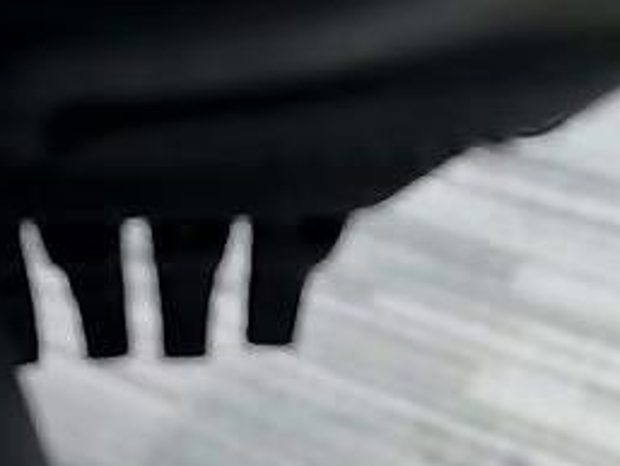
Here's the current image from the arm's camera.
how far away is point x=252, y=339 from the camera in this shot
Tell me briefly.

Measured from the camera, point x=252, y=339 is 0.136 meters away.

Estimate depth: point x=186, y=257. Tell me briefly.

The photo places point x=186, y=257 at a depth of 0.106 meters.

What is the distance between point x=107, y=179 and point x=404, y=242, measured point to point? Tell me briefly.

From point x=107, y=179 to point x=404, y=242 it is 0.601 meters.

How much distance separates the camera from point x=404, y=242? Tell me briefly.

Point x=404, y=242 lies at roughly 0.654 meters from the camera.

